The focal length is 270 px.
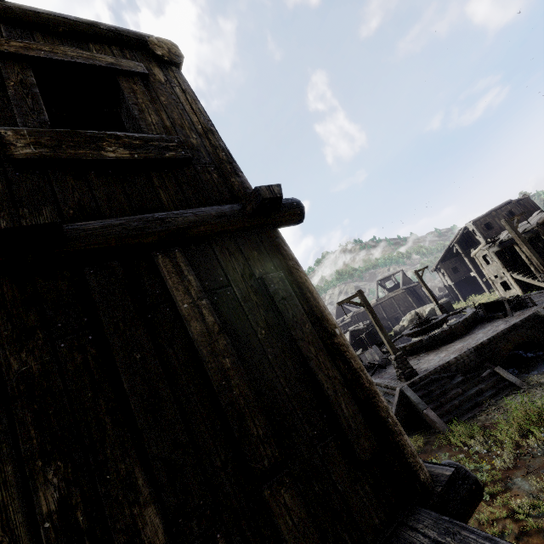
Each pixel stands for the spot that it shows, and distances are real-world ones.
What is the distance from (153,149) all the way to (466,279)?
1923 inches

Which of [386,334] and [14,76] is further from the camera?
[386,334]

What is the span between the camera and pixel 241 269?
2.35m

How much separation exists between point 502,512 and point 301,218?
8.53m

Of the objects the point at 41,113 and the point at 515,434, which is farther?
the point at 515,434

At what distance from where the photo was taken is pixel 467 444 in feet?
29.0

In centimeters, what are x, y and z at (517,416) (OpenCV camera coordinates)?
(771, 453, 855)

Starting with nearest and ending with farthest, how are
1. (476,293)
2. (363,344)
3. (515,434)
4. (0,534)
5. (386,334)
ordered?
(0,534), (515,434), (386,334), (363,344), (476,293)

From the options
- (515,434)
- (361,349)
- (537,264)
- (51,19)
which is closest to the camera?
(51,19)

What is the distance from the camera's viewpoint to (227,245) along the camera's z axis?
2.41 metres

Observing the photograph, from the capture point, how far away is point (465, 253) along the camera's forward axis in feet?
115

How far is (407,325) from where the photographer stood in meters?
34.8

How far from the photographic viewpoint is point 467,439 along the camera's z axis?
9.05 metres

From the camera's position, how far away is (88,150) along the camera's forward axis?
2.23m

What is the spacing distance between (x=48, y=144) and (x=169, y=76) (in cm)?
183

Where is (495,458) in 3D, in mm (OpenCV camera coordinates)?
(6473, 5412, 7891)

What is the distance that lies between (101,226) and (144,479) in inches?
63.3

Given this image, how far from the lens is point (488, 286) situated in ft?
123

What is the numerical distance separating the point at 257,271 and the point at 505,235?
28870 mm

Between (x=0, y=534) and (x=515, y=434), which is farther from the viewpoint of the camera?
(x=515, y=434)

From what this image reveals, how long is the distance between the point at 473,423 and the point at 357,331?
2628cm

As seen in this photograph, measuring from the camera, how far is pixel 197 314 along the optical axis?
6.44ft

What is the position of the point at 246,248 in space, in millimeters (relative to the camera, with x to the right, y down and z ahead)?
(-228, -212, 2473)
